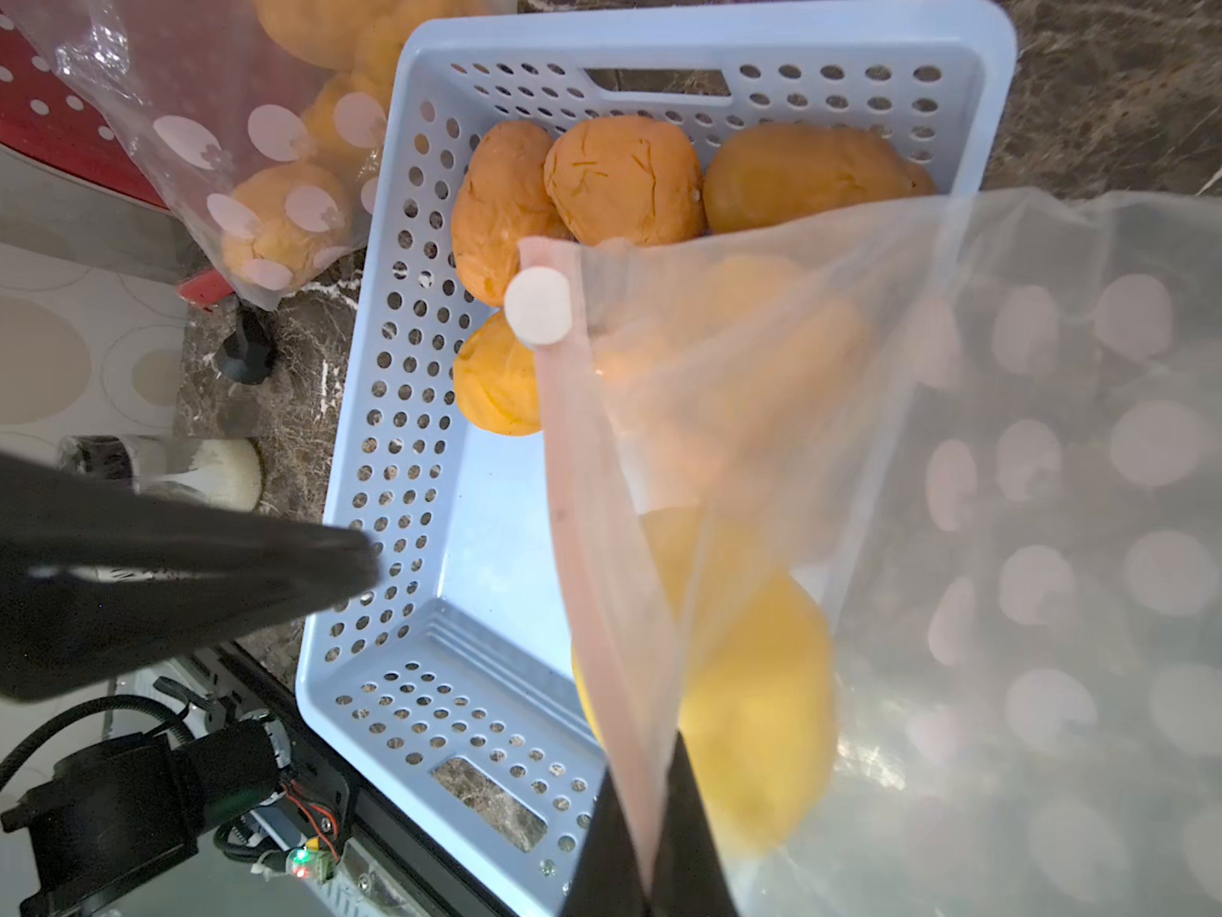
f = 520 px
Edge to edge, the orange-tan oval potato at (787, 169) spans 3.4 cm.
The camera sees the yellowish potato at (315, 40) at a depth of 25.6 cm.
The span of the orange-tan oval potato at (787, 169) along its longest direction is 6.9 cm.
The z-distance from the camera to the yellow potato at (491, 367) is 25.6 cm.
